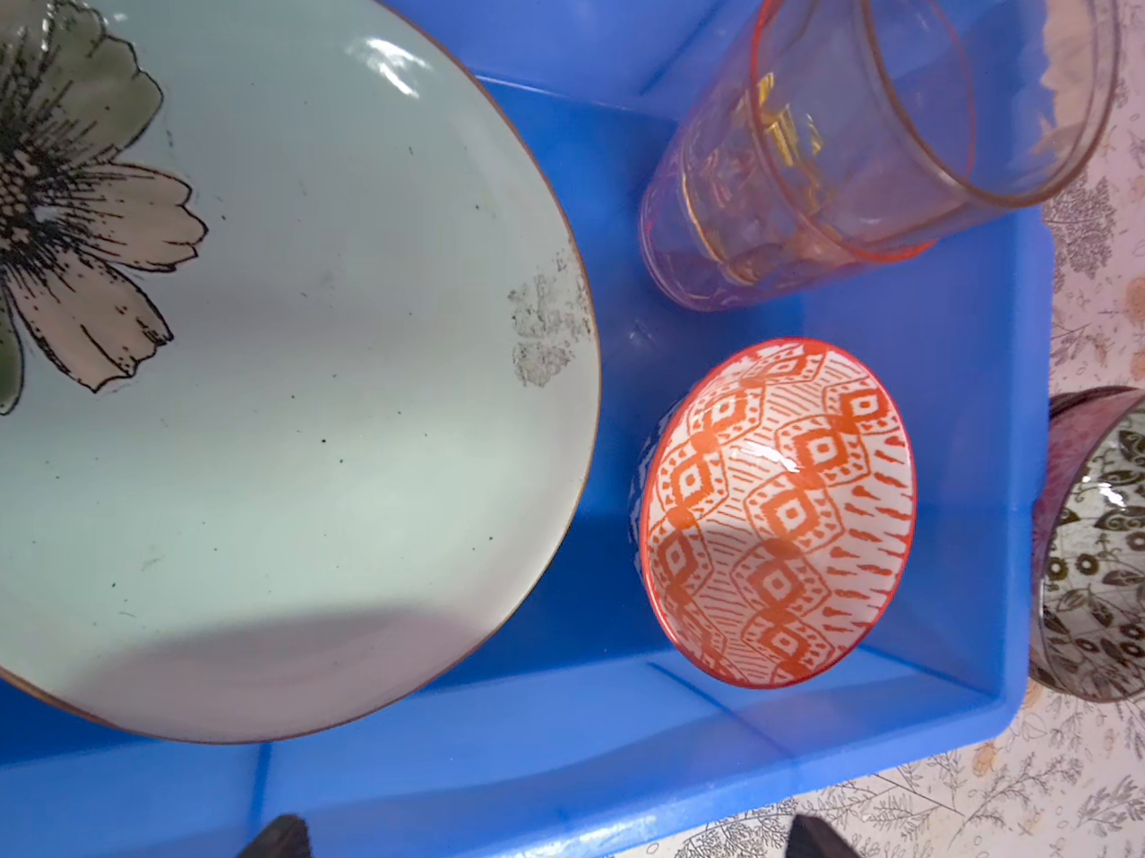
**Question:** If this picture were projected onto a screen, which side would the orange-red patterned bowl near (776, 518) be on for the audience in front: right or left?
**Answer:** right

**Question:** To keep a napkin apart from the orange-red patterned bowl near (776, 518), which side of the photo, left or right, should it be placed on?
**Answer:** left

